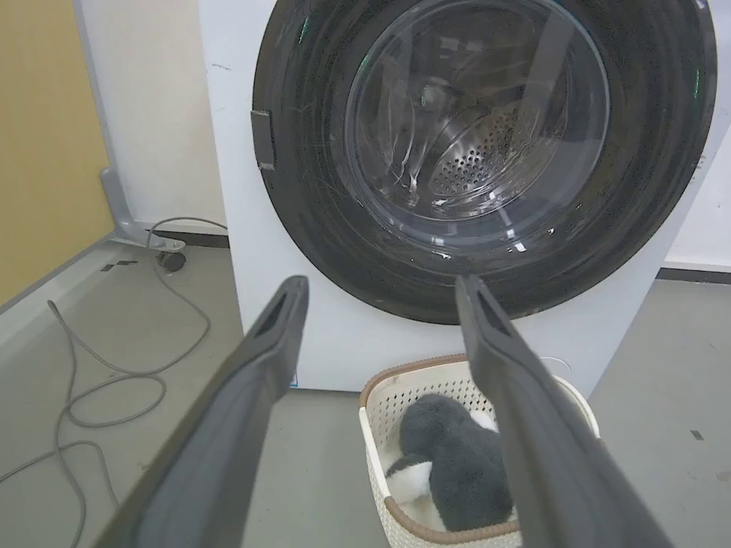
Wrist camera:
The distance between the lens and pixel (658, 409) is 0.681 meters.
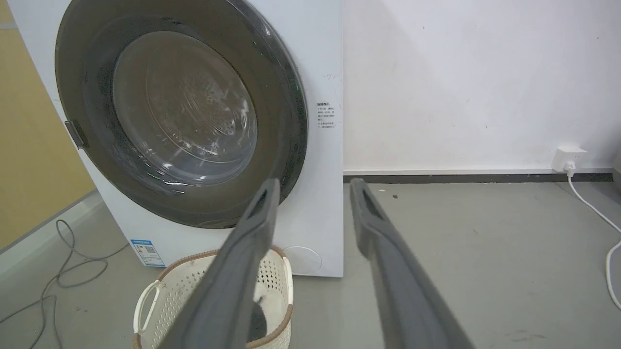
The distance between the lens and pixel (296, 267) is 0.626 meters.
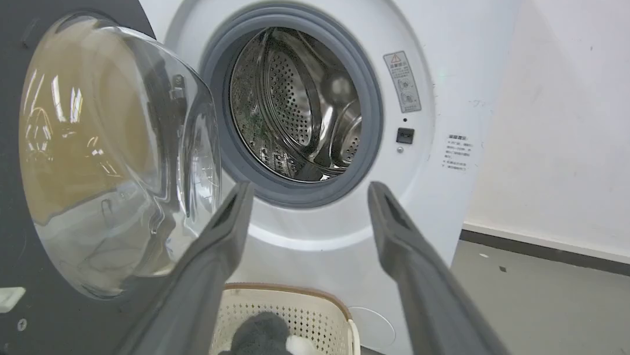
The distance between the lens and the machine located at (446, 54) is 0.335 meters.
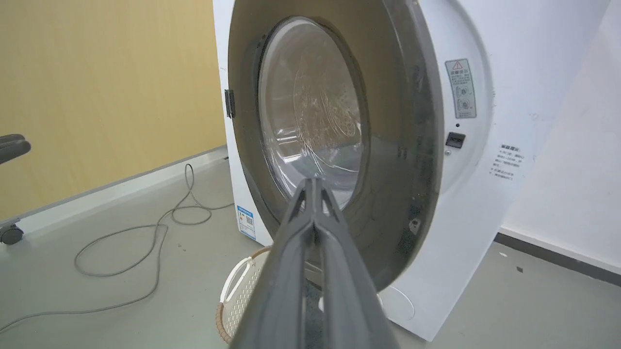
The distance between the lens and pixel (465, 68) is 0.309 meters.
